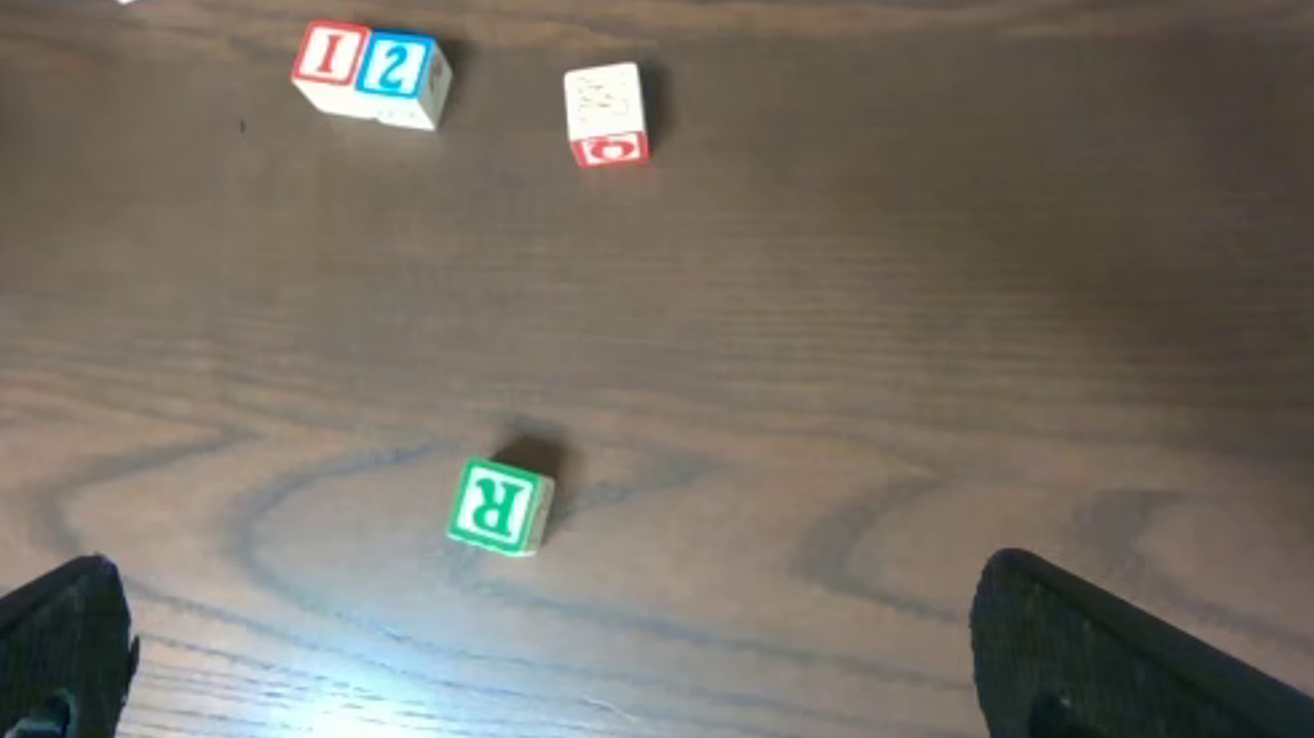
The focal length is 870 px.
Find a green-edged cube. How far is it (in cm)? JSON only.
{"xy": [501, 506], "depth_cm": 31.3}
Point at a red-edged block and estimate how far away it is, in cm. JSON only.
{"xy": [619, 148], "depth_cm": 35.1}
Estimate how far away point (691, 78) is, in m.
0.373
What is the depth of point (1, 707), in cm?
7.7
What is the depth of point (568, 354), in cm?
35.4
